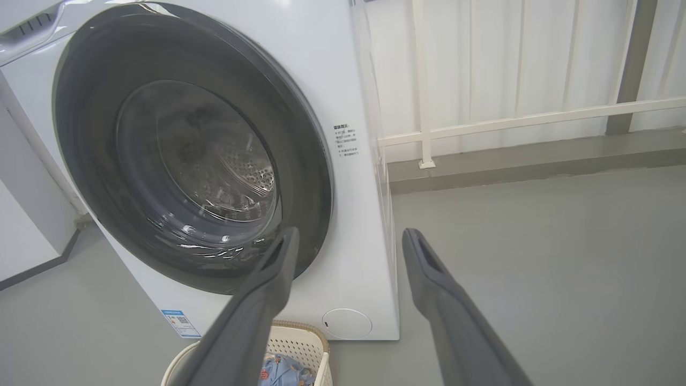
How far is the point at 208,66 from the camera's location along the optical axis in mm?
329

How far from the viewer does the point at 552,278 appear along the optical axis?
2.190 feet

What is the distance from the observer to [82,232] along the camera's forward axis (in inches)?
68.43

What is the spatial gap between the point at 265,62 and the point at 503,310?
0.703 m

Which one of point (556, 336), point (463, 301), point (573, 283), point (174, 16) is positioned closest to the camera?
point (463, 301)

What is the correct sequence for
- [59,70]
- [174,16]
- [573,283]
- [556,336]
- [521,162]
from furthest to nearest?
[521,162]
[573,283]
[556,336]
[59,70]
[174,16]

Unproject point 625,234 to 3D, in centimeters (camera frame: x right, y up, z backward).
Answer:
(83.8, -6.2, -73.5)

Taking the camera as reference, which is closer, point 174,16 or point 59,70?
point 174,16

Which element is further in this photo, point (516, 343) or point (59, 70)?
point (516, 343)

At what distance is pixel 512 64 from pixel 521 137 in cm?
37.3

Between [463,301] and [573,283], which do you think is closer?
[463,301]

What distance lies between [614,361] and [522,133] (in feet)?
3.691

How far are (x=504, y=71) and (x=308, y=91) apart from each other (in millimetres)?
1141

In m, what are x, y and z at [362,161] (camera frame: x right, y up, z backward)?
(0.030, 0.077, -0.391)

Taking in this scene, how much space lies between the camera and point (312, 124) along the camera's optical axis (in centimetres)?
33.8

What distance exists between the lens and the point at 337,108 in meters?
0.359

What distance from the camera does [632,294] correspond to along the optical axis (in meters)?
0.572

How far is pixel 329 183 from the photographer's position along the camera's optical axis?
37.3 cm

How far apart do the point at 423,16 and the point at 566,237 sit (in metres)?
1.000

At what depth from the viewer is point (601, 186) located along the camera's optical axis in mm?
961

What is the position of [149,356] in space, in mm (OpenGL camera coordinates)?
(-534, -398, -714)

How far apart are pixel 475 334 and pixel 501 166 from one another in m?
1.295

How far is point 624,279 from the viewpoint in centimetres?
61.2
